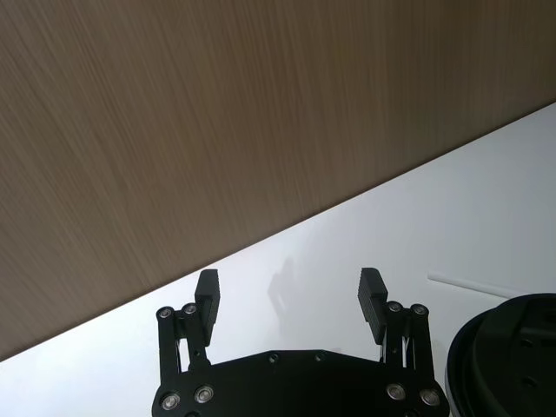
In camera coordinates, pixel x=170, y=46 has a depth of 30.5 cm.
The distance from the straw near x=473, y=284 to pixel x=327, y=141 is 22.2 cm.
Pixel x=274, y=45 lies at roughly 34.5 cm from the camera.
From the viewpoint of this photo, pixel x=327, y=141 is 41.8 cm away.
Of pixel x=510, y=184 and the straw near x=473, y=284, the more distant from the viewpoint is pixel x=510, y=184.
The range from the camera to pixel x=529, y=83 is 54.8 cm.
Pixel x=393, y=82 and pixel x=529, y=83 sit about 29.3 cm from each other.
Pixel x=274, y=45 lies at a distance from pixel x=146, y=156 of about 17.0 cm.
